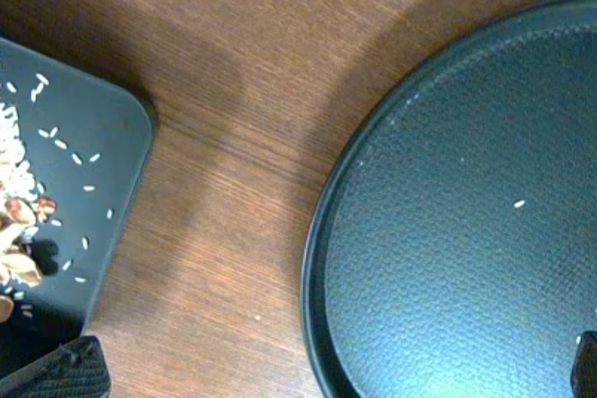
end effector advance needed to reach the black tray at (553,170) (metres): 0.220
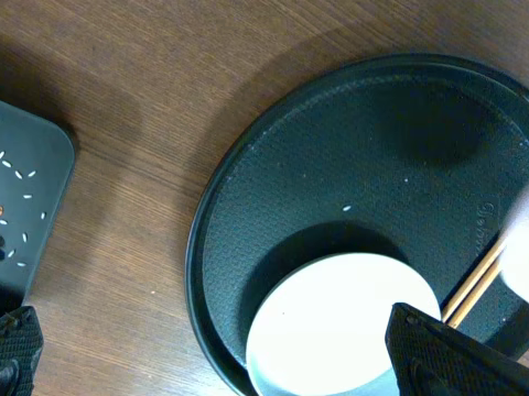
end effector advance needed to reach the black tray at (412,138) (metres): 0.231
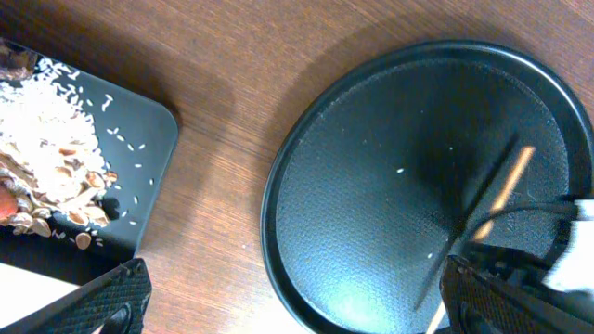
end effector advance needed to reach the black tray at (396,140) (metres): 0.219
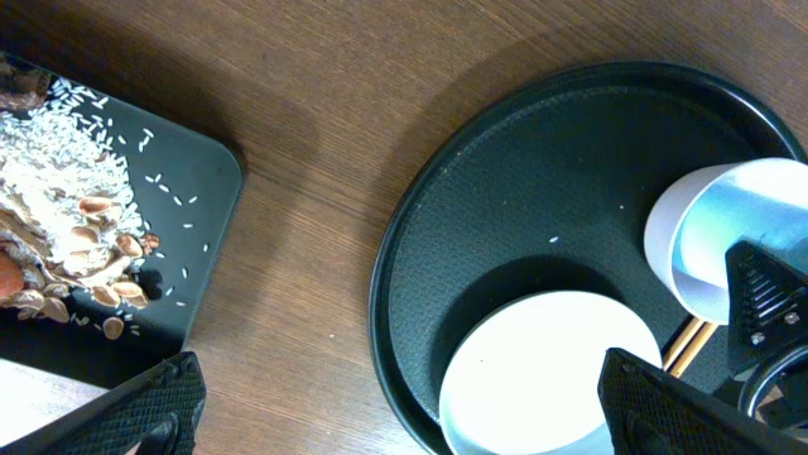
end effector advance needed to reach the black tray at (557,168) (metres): 0.224
